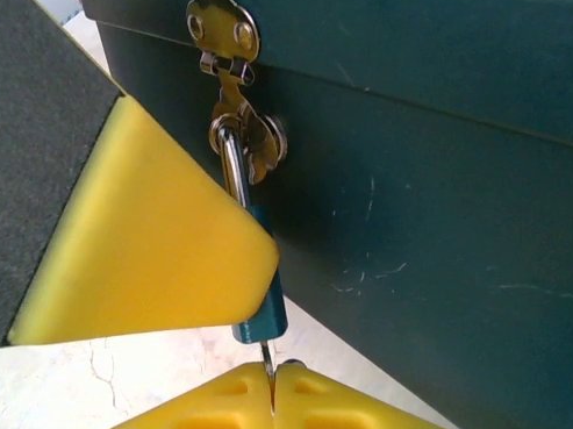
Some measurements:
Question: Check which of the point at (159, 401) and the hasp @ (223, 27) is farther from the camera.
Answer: the point at (159, 401)

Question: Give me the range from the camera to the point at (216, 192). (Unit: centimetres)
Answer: approximately 6.5cm

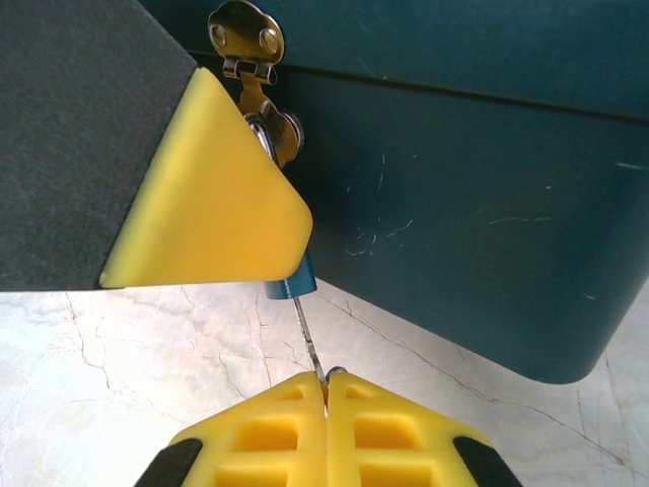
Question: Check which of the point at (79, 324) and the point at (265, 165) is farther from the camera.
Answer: the point at (79, 324)

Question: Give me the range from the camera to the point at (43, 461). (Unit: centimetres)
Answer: approximately 16.7cm

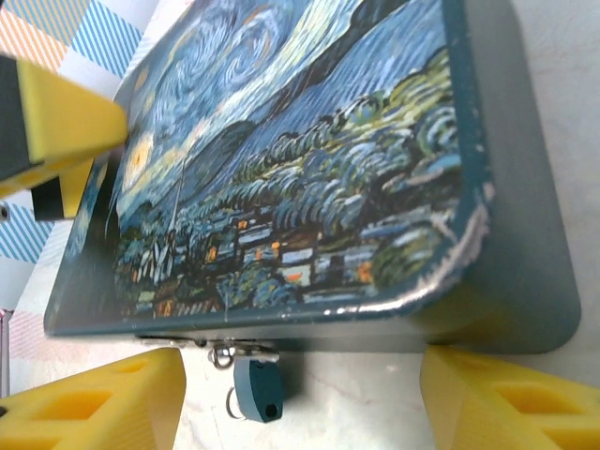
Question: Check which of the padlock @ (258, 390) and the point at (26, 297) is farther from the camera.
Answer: the point at (26, 297)

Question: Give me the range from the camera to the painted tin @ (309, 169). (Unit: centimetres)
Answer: approximately 6.5cm

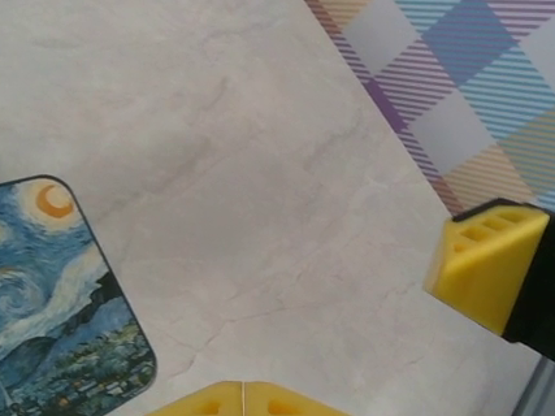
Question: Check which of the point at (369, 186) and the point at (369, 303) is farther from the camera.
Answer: the point at (369, 186)

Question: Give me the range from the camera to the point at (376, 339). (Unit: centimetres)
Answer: approximately 48.3cm

